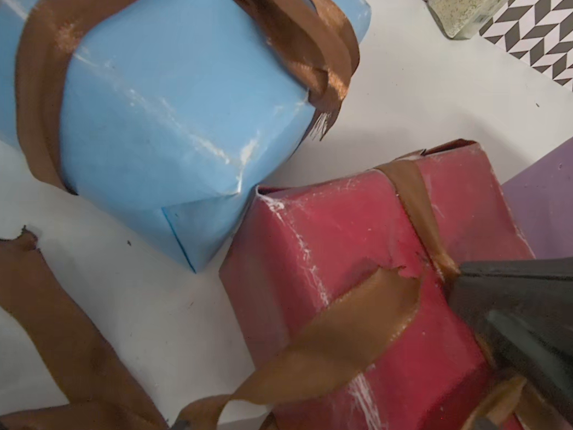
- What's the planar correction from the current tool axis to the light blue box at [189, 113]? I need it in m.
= left: 0.036, up: 0.061
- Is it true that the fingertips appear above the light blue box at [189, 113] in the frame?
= no
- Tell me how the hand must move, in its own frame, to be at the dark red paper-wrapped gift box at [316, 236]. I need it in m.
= right: 0.005, up: 0.021, forward: 0.051
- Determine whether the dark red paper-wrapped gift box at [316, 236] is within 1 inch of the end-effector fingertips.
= no
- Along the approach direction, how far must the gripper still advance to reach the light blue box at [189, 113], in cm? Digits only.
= 5.5
